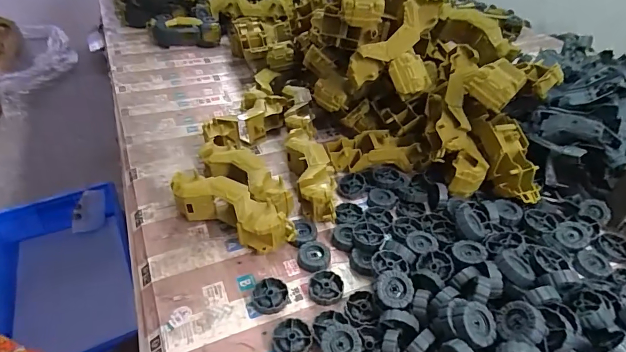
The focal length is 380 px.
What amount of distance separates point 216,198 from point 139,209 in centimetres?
12.8

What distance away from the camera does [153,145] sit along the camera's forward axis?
644 mm

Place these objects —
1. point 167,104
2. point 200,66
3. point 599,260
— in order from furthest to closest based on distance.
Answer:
point 200,66 > point 167,104 > point 599,260

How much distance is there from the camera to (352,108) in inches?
24.84

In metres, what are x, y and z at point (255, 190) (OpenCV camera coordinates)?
(-0.074, 0.018, 0.496)

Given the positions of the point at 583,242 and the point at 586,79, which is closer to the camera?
the point at 583,242

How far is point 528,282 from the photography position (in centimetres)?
37.9

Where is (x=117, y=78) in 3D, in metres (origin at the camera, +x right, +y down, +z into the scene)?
(-0.430, -0.214, 0.843)

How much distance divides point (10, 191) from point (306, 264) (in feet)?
6.166

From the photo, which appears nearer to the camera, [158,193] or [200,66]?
[158,193]

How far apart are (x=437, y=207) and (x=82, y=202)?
1.327m

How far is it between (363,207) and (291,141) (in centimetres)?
14.4

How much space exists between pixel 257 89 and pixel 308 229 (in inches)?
13.24

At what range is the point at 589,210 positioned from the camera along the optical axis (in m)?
0.519

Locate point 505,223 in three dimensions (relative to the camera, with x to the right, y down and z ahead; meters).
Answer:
(0.254, 0.062, 0.506)

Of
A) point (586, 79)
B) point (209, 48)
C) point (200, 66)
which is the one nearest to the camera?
point (586, 79)

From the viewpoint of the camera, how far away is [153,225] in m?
0.505

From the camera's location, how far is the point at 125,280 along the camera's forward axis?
4.777 ft

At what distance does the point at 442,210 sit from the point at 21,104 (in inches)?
95.11

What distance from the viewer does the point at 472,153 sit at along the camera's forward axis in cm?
53.5

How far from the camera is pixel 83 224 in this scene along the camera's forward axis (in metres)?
1.408

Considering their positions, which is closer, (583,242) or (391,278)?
(391,278)

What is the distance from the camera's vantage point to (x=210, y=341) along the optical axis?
1.259ft
